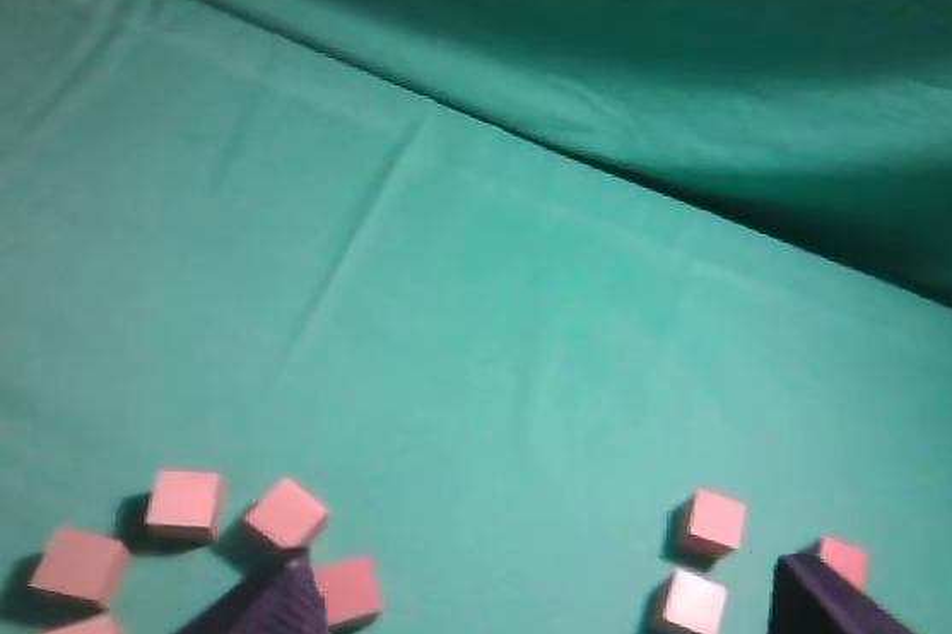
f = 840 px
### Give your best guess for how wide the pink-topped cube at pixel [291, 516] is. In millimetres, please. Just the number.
34

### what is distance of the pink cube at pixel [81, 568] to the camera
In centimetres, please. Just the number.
40.4

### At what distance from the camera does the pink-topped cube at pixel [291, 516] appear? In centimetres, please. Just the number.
44.0

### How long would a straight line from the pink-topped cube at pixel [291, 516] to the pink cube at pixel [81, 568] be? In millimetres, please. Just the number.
97

